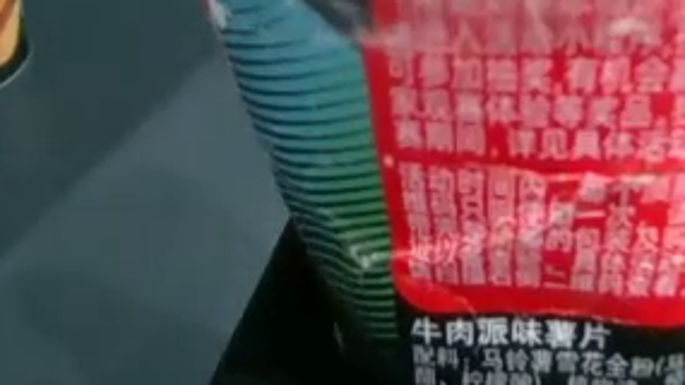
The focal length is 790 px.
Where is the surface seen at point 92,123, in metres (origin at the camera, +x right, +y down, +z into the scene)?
(-0.097, -0.028, 0.329)

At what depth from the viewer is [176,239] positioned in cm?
30.2

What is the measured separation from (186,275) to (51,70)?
114 mm

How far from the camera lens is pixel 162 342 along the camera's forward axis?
0.905 feet

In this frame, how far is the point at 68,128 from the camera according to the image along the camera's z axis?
325mm

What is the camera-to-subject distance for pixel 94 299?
0.282 meters

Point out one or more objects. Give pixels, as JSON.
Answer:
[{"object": "held can", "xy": [592, 39]}]

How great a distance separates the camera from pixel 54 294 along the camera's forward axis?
282mm

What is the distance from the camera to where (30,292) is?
28.1 centimetres

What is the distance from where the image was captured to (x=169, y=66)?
13.96 inches

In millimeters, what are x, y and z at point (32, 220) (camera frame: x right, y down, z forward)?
(-107, 9, 298)

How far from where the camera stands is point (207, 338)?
279 millimetres
